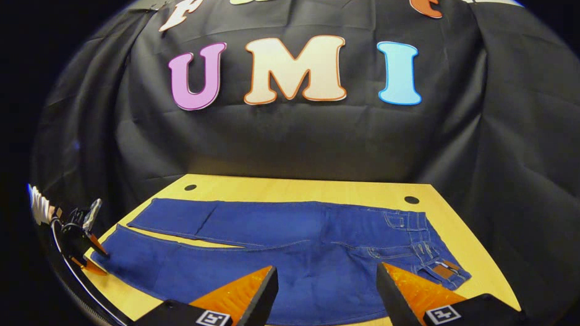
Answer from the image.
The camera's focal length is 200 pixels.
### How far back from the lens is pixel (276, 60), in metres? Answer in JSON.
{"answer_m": 0.666}

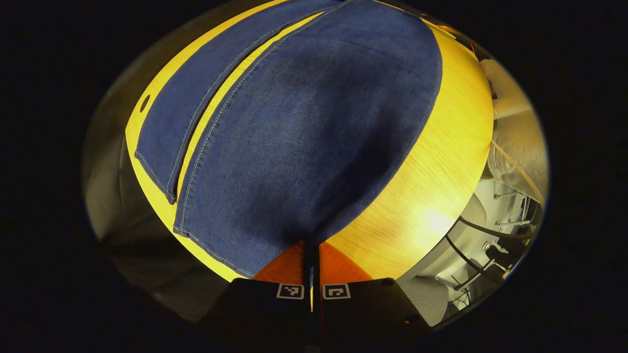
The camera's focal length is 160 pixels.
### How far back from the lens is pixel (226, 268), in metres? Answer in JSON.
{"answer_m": 0.152}

